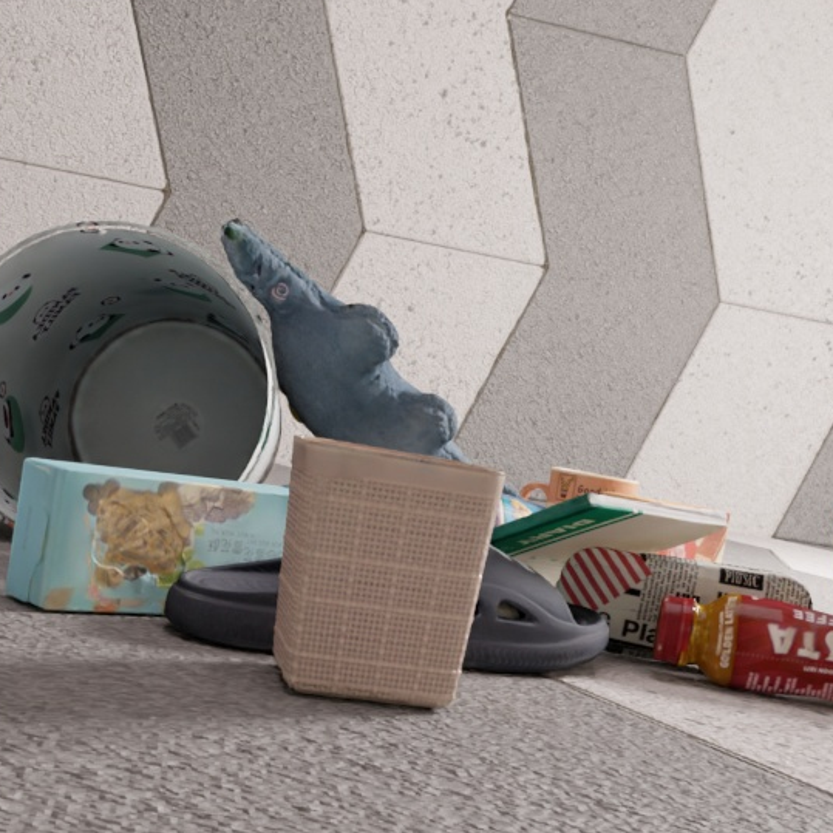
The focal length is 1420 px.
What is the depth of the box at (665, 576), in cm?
89.7
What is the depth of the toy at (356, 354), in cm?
120.0
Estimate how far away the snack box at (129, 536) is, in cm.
78.8
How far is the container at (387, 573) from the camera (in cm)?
65.7
